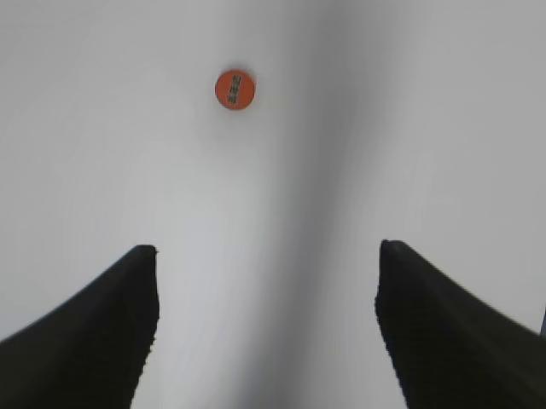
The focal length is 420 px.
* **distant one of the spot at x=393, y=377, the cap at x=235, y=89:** the spot at x=393, y=377
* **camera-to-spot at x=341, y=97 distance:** 320 mm
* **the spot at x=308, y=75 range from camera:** 316 mm
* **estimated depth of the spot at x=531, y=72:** 323 mm
